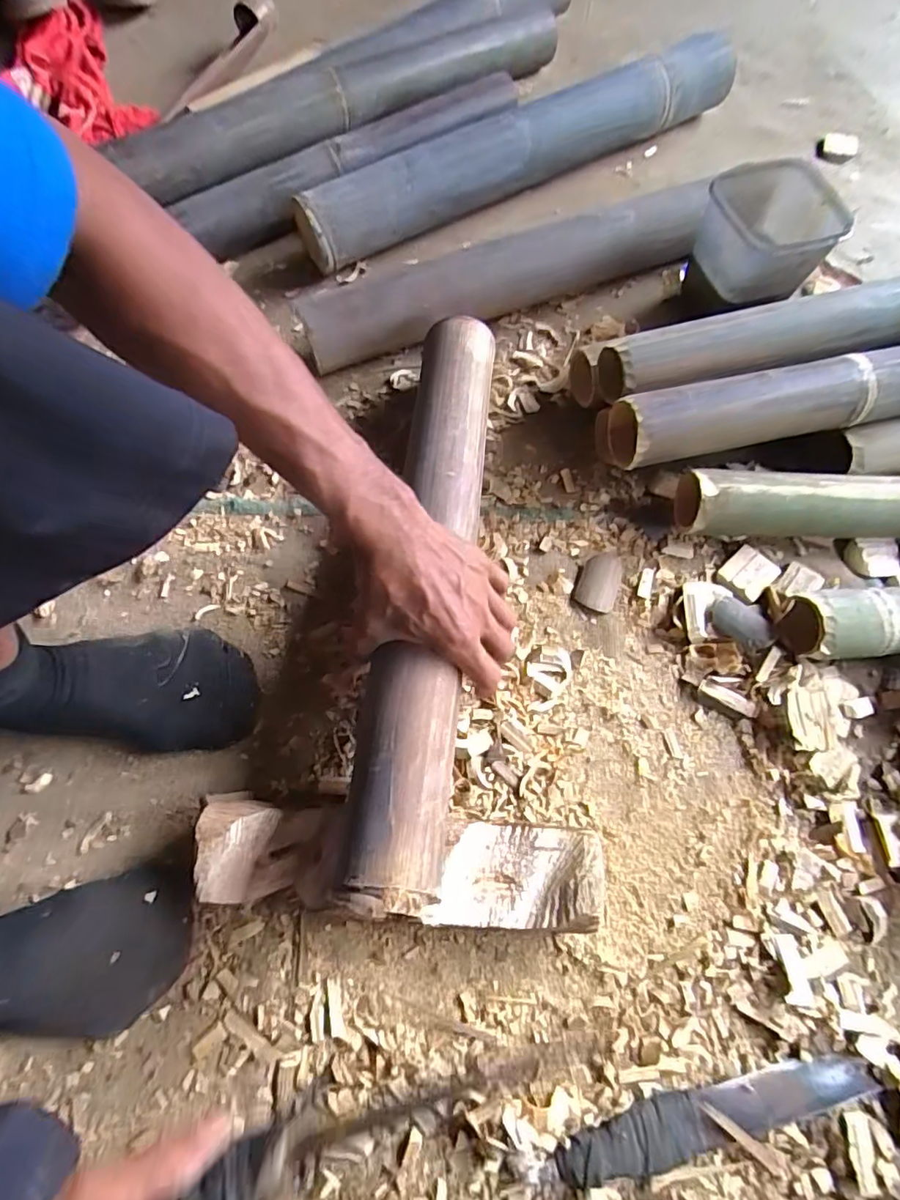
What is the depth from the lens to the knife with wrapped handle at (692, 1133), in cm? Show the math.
Edges: (558, 1177), (864, 1061)
Real size across the view ~ 23.5 cm
Size in the image = sqrt((864 - 558)**2 + (1177 - 1061)**2) = 327 px
Focal length ~ 560 px
Depth = focal length * real size / size in the image = 560 * 23.5 / 327 = 40.2 cm
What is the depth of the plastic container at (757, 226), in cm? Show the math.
Edges: (698, 231), (851, 231)
Real size across the view ~ 15.5 cm
Size in the image = 851 - 698 = 153 px
Depth = focal length * real size / size in the image = 560 * 15.5 / 153 = 56.7 cm
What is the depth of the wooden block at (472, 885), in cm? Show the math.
Edges: (195, 846), (605, 888)
Real size across the view ~ 32.6 cm
Size in the image = sqrt((605 - 195)**2 + (888 - 846)**2) = 412 px
Depth = focal length * real size / size in the image = 560 * 32.6 / 412 = 44.3 cm
